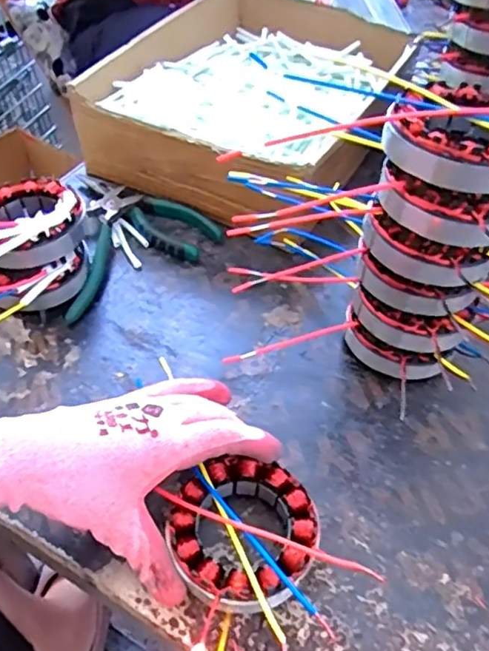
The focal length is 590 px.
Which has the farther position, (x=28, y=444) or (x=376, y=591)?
(x=376, y=591)

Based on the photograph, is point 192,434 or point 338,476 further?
point 338,476

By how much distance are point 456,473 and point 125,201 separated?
1.168 feet

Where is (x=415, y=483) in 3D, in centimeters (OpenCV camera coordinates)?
(11.4, 10.5, 39.0)

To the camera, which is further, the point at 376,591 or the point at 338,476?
the point at 338,476

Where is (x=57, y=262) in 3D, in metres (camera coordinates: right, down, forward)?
(-0.141, -0.047, 0.450)

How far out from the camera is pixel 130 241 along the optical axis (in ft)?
1.747

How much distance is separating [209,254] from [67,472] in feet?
0.910

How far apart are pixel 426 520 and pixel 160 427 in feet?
0.599

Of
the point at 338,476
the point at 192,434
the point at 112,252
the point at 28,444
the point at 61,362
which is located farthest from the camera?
the point at 112,252

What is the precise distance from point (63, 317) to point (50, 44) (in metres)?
0.768

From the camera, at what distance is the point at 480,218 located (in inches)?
12.86

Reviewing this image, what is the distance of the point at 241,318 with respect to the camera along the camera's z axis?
485 millimetres

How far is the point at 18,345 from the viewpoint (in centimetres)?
45.2

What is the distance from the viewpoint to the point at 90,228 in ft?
1.742

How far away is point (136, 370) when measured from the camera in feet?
1.455

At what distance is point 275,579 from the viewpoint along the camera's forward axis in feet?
1.033

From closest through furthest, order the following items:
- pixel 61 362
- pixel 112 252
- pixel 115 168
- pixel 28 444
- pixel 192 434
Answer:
pixel 28 444 → pixel 192 434 → pixel 61 362 → pixel 112 252 → pixel 115 168

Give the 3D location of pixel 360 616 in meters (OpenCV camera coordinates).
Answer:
(0.066, 0.166, 0.332)

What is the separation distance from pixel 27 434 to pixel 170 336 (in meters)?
0.178

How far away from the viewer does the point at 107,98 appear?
56.2cm

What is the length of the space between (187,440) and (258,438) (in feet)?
0.152

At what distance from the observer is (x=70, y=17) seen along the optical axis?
1030mm
